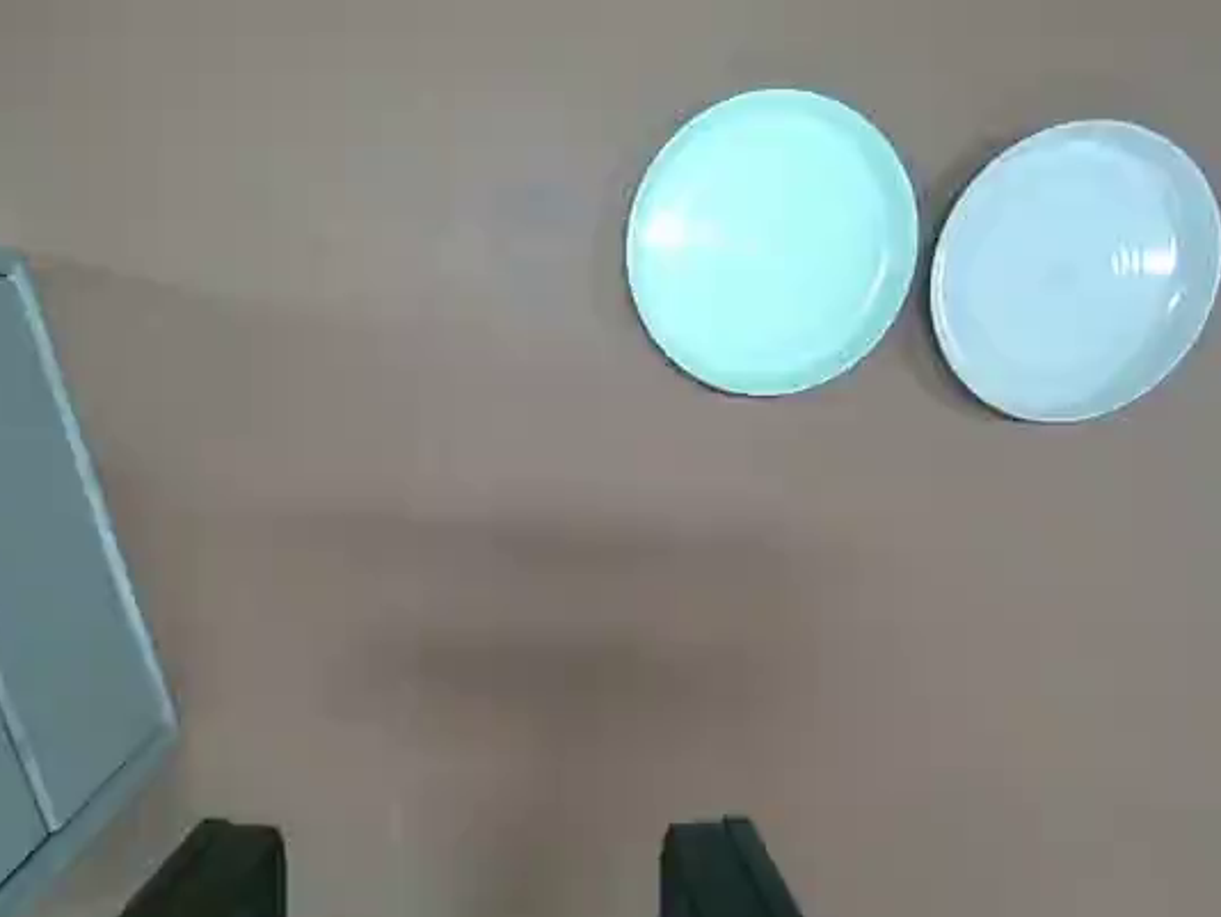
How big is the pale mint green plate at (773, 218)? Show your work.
Physical span ≈ 18.6 cm
Edge pixels: (772, 90), (772, 394)
Span in pixels = 394 - 90 = 304 px
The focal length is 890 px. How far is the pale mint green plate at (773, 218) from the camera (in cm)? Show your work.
Distance = focal length * physical span / span in pixels = 890 * 18.6 / 304 = 54.5 cm
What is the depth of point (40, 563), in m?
0.527
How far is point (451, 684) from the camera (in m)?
0.642
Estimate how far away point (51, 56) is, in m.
0.544
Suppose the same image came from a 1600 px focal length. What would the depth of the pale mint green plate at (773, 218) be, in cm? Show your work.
Distance = focal length * physical span / span in pixels = 1600 * 18.6 / 304 = 97.9 cm
